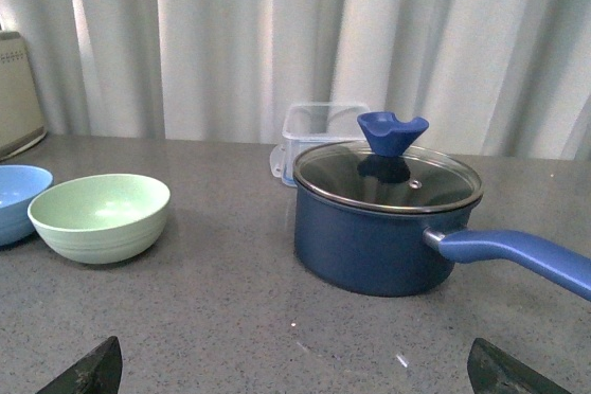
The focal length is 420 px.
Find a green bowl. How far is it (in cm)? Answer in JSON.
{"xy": [95, 219], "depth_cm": 47.5}
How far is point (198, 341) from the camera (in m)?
0.33
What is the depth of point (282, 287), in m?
0.39
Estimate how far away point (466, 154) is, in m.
0.73
